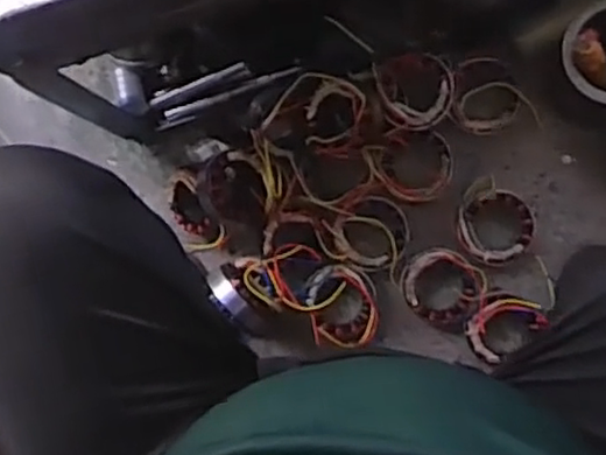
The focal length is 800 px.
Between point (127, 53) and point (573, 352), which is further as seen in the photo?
point (127, 53)

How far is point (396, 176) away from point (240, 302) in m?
0.240

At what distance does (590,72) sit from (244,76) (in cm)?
38.6

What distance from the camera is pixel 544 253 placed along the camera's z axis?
0.977 m

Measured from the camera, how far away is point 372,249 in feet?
3.153

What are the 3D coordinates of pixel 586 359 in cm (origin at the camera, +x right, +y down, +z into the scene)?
(19.8, 9.2, 55.9)

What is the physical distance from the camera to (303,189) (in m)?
0.959

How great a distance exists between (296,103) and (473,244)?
0.269 meters

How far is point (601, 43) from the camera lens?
2.733 ft

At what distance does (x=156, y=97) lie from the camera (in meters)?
0.992

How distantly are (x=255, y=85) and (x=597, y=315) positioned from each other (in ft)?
1.791

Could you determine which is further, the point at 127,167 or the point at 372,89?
the point at 127,167

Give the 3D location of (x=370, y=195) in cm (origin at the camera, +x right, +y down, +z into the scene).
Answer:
(8.2, -3.9, 97.6)

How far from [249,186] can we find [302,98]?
12.1 centimetres

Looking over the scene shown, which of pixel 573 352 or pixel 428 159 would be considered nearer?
pixel 573 352

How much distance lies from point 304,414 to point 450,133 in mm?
578

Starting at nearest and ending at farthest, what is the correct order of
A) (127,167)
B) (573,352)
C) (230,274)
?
(573,352)
(230,274)
(127,167)

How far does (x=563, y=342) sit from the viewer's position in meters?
0.567

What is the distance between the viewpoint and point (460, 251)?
95.3cm

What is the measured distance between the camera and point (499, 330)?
99.2cm

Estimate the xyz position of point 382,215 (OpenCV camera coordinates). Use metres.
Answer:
(0.096, -0.015, 0.964)

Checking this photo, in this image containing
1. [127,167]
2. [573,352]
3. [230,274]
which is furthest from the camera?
[127,167]

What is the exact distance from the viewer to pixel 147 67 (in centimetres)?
99.7
